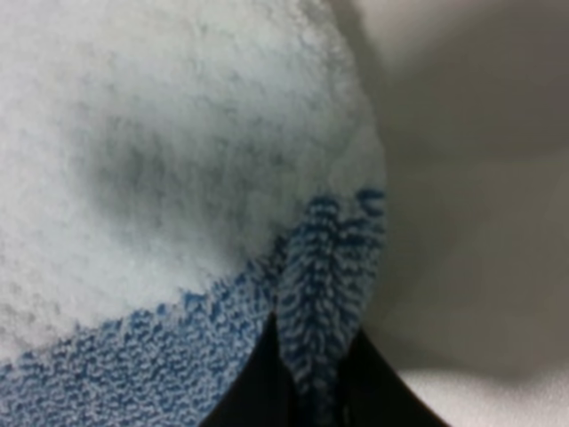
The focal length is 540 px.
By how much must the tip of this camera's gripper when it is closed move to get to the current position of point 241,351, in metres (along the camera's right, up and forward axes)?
(-0.015, -0.002, 0.003)

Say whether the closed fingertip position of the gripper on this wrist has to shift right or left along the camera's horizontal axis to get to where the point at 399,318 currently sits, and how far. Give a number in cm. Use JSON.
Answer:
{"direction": "right", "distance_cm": 2.2}

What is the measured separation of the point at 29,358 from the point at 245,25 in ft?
0.349

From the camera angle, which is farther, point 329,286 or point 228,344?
point 228,344

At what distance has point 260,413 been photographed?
82mm

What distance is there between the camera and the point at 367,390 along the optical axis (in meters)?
0.086

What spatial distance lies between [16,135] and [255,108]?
6.1cm

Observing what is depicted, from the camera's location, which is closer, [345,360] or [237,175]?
[345,360]

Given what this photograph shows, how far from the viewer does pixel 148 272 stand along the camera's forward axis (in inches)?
5.20

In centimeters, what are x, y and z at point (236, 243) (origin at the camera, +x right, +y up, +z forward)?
(-1.2, -0.6, 12.6)

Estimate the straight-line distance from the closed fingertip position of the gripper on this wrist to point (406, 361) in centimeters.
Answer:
2.4

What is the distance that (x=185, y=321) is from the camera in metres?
0.131

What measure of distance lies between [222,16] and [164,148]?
3.1 cm

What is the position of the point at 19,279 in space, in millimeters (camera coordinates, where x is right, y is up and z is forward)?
(-71, -17, 143)

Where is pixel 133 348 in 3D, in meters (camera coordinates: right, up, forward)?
(-0.039, -0.033, 0.137)

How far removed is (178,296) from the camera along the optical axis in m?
0.132

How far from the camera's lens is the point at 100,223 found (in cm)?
13.2

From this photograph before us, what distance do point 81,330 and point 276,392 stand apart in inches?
2.91

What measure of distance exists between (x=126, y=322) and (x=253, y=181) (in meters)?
0.051

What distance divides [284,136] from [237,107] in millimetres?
12

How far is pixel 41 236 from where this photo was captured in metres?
0.138

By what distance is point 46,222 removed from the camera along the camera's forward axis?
0.448 feet

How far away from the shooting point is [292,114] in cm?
11.2

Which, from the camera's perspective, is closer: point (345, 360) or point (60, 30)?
point (345, 360)
